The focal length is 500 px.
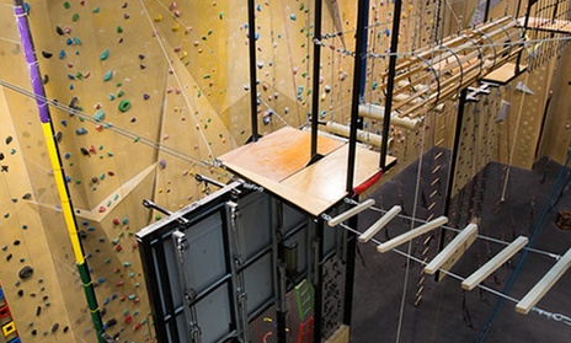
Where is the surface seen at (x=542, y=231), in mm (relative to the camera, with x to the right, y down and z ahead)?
(3788, 897, 7432)

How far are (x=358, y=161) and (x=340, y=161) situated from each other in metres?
0.15

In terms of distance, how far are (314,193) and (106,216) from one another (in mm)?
2217

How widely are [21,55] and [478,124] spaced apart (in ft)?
15.8

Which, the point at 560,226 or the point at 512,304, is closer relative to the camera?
the point at 512,304

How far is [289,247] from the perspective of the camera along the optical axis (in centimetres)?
443

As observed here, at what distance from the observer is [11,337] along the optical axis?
4.17 metres

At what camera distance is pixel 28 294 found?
421cm

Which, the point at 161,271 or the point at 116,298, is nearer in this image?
the point at 161,271

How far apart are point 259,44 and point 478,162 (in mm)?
3141

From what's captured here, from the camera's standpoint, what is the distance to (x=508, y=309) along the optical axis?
6099mm

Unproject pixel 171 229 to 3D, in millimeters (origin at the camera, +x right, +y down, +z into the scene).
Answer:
(-762, 389, 3336)

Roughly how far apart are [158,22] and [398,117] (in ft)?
7.63

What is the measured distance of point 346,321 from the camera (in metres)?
5.69

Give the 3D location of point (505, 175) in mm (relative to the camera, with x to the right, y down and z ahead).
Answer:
(3784, 70, 8688)

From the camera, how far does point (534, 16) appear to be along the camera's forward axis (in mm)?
6563

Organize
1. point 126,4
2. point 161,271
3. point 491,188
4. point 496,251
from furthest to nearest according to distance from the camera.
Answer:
point 491,188, point 496,251, point 126,4, point 161,271

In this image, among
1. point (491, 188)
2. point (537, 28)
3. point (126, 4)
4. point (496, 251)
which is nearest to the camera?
point (126, 4)

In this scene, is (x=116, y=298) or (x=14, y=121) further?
(x=116, y=298)

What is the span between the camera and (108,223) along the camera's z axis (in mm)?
4580

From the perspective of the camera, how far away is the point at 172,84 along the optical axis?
4.79m

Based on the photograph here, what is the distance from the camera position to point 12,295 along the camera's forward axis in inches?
162

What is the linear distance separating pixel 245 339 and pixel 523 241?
254 centimetres
